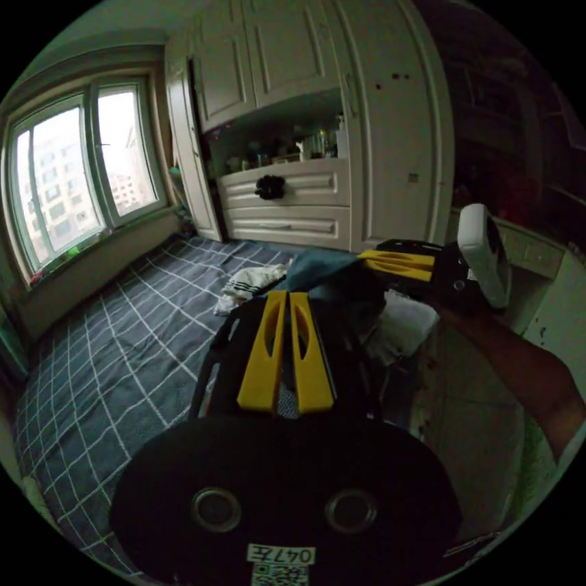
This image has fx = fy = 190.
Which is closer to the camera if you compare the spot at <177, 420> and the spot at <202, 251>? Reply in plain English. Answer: Should be the spot at <177, 420>.
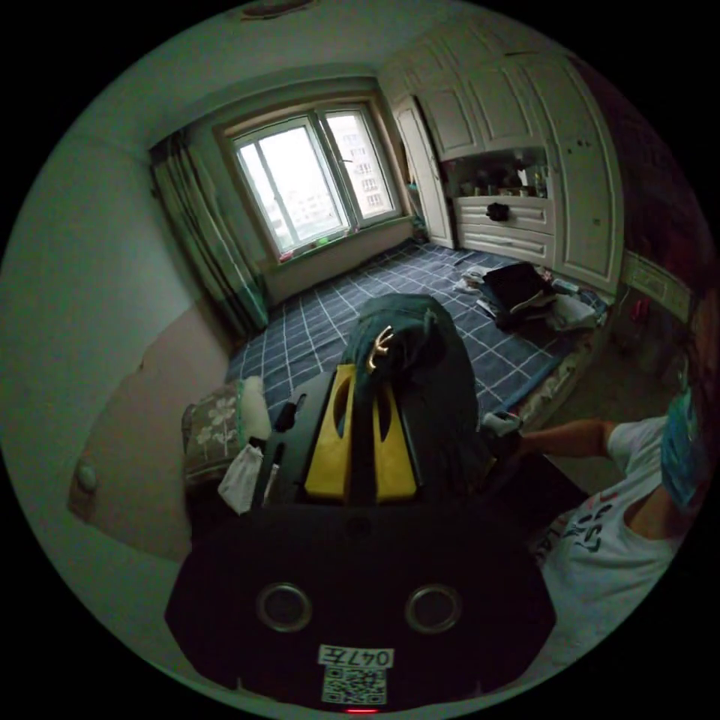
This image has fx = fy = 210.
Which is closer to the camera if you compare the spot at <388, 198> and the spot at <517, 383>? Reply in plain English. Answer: Should be the spot at <517, 383>.
